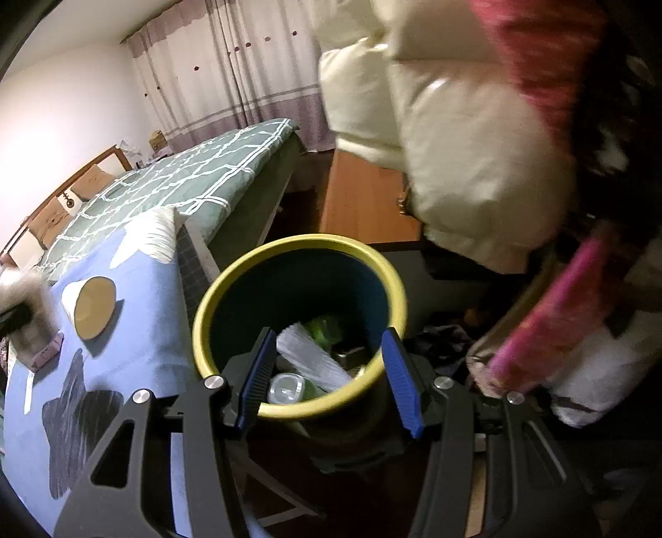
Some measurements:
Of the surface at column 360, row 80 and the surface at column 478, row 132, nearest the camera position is the surface at column 478, row 132.
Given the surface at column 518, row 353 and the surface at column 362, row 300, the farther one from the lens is the surface at column 362, row 300.
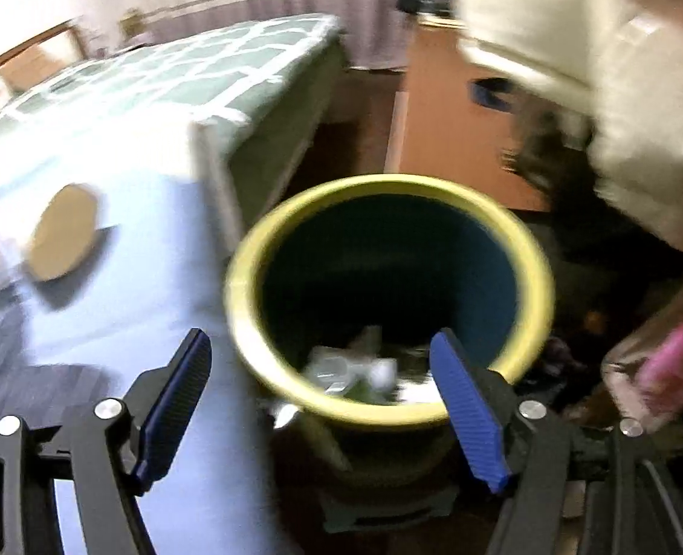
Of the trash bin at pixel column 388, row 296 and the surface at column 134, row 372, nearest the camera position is the surface at column 134, row 372.
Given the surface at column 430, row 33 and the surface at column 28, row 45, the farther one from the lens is the surface at column 28, row 45.
